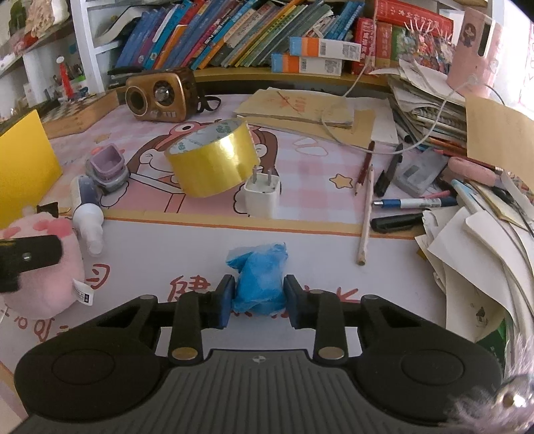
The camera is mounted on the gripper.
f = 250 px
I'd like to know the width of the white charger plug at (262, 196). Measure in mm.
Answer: About 29 millimetres, judging by the image.
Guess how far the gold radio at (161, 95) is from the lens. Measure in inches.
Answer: It's about 13.1 inches away.
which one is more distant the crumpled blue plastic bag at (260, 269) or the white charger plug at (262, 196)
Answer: The more distant is the white charger plug.
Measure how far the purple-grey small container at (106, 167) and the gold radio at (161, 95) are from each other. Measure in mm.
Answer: 168 millimetres
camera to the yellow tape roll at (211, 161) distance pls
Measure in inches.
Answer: Maybe 7.5 inches.
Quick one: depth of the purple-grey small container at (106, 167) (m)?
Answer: The depth is 0.235 metres.
